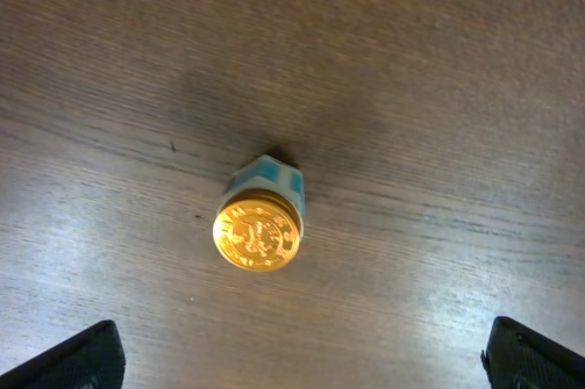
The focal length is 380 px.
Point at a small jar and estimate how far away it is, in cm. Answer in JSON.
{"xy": [258, 223], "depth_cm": 16.7}
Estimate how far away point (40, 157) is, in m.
0.212
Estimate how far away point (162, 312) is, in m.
0.264
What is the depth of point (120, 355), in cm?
9.7
